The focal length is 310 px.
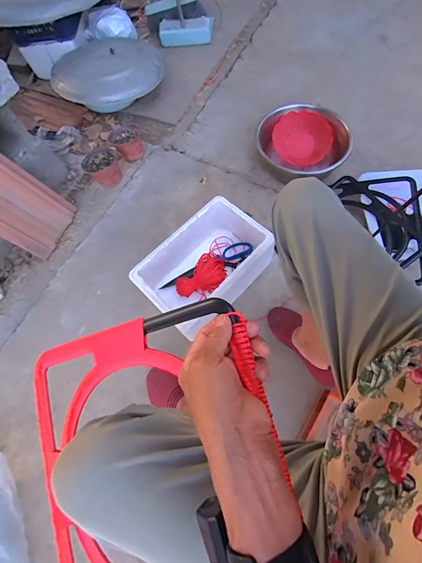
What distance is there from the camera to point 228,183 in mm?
1087

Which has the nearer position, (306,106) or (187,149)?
(306,106)

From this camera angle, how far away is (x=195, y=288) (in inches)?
35.67

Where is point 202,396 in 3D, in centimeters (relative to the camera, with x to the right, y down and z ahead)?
(-0.4, 8.6, 26.4)

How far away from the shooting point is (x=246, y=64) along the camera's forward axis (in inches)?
49.60

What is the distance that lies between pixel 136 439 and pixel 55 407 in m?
0.574

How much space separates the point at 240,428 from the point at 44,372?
335 mm

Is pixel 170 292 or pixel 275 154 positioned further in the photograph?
pixel 275 154

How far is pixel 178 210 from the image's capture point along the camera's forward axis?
3.526 ft

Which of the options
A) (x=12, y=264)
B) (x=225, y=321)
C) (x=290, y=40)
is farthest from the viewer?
(x=290, y=40)

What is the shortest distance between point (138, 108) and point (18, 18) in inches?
23.54

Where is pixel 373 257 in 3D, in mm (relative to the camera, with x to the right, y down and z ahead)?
(249, -40, 450)

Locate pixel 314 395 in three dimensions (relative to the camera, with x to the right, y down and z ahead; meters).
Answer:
(0.261, 0.269, 0.798)

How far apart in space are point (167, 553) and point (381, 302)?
384 millimetres

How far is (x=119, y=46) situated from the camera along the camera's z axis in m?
1.214

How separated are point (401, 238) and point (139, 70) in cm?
118.6

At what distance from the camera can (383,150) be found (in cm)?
102.4

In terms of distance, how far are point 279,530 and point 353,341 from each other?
0.274 meters

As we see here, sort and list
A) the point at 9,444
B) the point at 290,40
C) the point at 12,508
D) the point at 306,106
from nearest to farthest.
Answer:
the point at 12,508 < the point at 9,444 < the point at 306,106 < the point at 290,40

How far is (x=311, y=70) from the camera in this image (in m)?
1.207

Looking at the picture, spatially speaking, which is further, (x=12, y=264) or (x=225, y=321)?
(x=12, y=264)

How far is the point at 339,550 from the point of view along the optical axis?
329 mm

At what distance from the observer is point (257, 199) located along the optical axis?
1.044 m
